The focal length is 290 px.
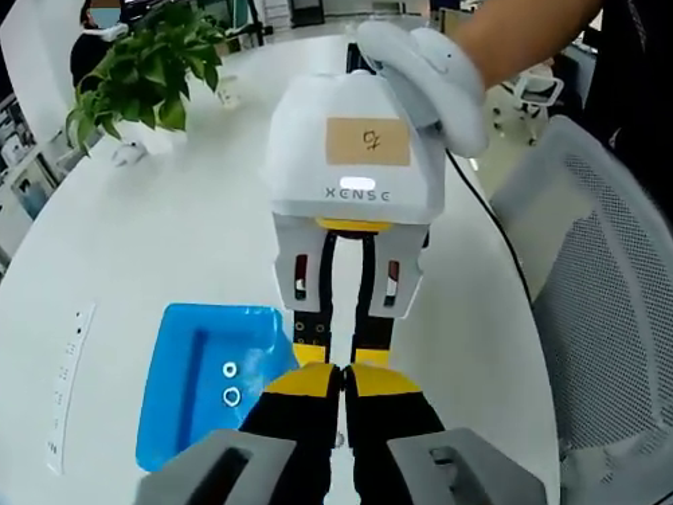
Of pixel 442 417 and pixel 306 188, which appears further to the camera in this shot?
pixel 442 417

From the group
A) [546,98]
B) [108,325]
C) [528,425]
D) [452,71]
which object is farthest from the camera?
[546,98]

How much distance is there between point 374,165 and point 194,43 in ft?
1.851

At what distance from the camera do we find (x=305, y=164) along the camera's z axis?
8.6 cm

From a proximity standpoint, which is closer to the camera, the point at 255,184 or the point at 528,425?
the point at 528,425

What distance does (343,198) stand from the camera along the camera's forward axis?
86 mm

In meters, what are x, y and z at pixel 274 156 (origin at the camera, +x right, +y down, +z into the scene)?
(-0.021, -0.032, 0.090)

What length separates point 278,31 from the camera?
489.1cm

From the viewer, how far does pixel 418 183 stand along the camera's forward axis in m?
0.085

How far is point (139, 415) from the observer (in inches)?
8.41

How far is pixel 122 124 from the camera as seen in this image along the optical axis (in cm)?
44.3

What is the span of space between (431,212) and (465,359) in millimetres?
202

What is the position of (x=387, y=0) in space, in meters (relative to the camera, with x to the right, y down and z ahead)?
(1.031, -5.127, 4.021)

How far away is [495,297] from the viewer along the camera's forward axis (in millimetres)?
267

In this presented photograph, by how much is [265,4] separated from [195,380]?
7.094 metres

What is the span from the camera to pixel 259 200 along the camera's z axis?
39.8 centimetres

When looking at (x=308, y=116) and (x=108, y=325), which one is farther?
(x=108, y=325)

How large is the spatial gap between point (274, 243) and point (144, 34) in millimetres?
546

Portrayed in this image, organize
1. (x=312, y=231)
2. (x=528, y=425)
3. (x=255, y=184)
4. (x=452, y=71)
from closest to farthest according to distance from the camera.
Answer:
(x=452, y=71) < (x=312, y=231) < (x=528, y=425) < (x=255, y=184)

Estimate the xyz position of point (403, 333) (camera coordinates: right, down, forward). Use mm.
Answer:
(64, 78, 259)

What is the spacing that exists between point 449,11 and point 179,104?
17.526 feet

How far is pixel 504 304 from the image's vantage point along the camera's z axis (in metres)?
0.261

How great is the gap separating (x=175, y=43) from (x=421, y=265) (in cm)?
58.5
